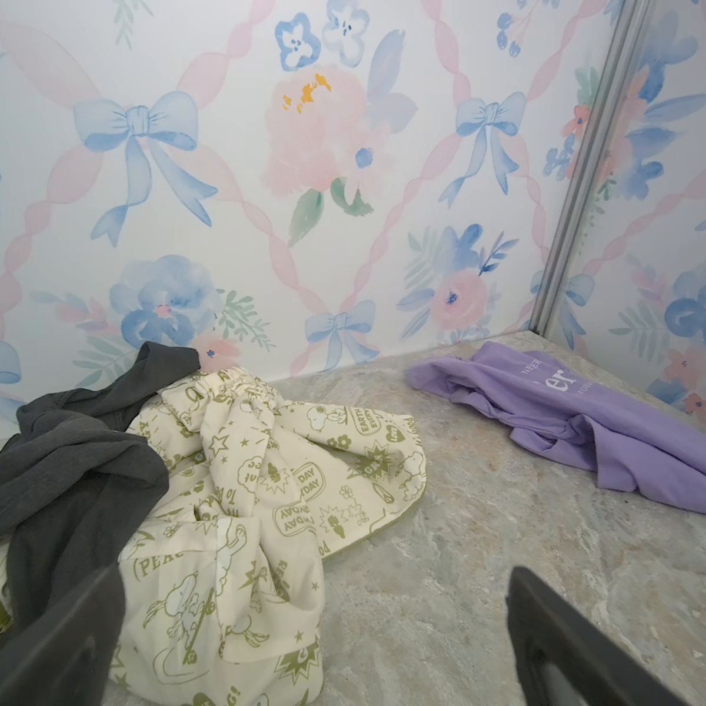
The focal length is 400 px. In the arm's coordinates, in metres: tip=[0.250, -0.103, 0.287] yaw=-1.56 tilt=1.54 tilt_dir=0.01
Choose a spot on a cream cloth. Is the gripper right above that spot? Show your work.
Cream cloth: at (245, 550)
Where the gripper would land: below the picture
Gap right in the picture ≈ -0.045 m
Gap up in the picture ≈ 0.152 m
Picture right, in the arm's axes = (cos(yaw), sin(yaw)) = (cos(-1.56), sin(-1.56)) = (0.011, -1.000)
Picture up, in the arm's axes = (-sin(yaw), cos(yaw)) = (1.000, 0.011)
Move = gap right * picture right + gap up * picture up = -0.045 * (0.011, -1.000) + 0.152 * (1.000, 0.011) = (0.152, 0.047) m
Goal = tip + move = (0.250, -0.103) + (0.152, 0.047) = (0.402, -0.056) m
Length of the move = sqrt(0.152^2 + 0.047^2) = 0.159 m
Lined up (within 0.02 m)? 0.159 >= 0.02, so no
